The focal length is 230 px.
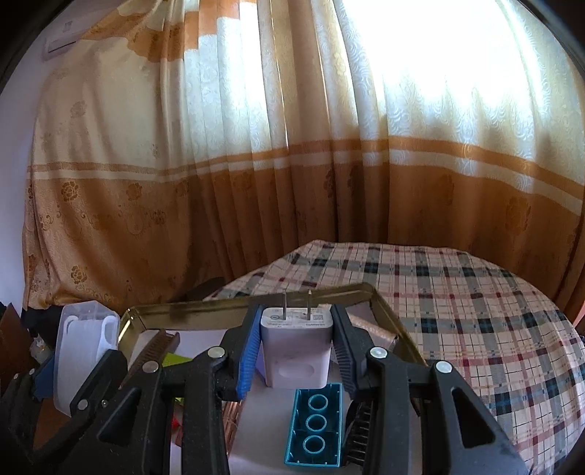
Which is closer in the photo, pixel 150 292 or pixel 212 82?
pixel 212 82

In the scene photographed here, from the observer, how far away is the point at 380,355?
7.3 cm

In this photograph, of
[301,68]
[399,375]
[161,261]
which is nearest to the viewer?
[399,375]

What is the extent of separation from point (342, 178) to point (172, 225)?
851mm

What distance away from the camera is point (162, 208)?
3.056 ft

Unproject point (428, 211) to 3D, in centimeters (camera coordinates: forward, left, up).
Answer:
(46.2, -31.7, 9.6)

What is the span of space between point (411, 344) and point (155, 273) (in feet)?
3.53

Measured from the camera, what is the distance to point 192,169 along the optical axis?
1.02 m

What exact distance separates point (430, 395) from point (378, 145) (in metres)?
0.52

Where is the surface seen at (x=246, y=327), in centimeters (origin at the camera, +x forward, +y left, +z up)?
(9.6, 2.2, -3.4)

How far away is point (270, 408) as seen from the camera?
15.4cm

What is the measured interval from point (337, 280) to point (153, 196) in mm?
958

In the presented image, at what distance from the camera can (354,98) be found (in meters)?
0.45

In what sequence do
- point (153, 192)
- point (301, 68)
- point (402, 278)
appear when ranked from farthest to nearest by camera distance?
point (153, 192)
point (301, 68)
point (402, 278)

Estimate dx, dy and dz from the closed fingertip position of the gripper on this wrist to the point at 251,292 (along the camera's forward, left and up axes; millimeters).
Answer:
(175, 62, -20)

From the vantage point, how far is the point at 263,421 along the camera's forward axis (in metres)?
0.14

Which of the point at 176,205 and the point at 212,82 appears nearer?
the point at 212,82

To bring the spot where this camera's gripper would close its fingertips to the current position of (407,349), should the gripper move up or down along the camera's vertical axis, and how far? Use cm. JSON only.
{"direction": "down", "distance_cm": 4.5}

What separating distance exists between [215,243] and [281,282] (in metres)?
0.94

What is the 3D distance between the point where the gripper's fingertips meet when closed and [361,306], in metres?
0.13

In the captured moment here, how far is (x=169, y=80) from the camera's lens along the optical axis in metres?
0.77

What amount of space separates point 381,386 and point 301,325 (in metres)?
0.05

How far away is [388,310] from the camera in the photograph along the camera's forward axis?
0.634 feet

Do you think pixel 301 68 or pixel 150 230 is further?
pixel 150 230

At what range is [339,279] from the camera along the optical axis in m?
0.32

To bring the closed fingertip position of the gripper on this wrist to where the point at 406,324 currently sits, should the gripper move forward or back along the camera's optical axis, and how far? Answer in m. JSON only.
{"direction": "forward", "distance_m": 0.098}

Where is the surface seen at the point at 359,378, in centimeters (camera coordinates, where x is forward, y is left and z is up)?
(6.7, -2.2, -4.4)
